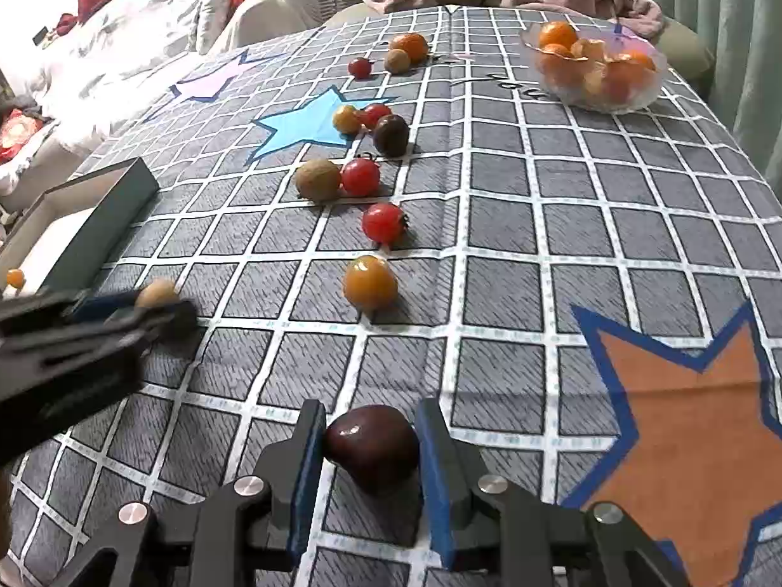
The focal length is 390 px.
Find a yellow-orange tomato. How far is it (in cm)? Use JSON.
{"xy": [559, 30], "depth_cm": 23.1}
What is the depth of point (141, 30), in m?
1.31
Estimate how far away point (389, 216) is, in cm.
18.0
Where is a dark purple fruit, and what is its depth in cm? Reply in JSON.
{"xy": [372, 440], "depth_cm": 10.4}
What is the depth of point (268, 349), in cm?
16.8
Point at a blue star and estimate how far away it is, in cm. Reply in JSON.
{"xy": [305, 124], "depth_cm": 29.4}
